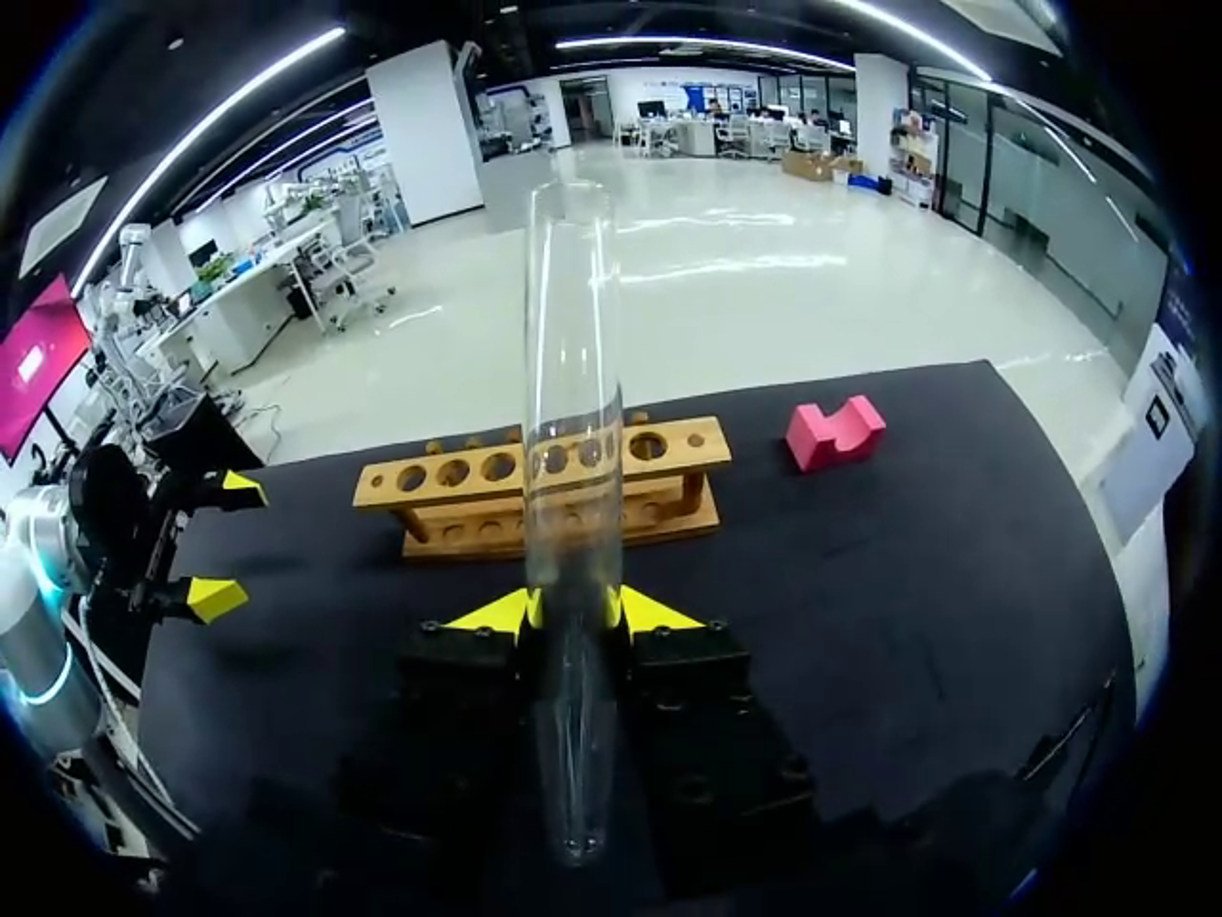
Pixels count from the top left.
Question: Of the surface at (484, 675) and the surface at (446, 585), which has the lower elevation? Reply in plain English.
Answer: It's the surface at (446, 585).

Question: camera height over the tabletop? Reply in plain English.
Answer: The camera is at 10.1 in.

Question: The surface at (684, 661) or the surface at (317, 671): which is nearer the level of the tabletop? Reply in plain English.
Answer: It's the surface at (317, 671).

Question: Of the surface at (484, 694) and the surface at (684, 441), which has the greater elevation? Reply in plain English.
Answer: The surface at (484, 694) is higher.

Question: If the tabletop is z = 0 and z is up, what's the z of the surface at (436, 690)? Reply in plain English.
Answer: Its height is 7.1 in.

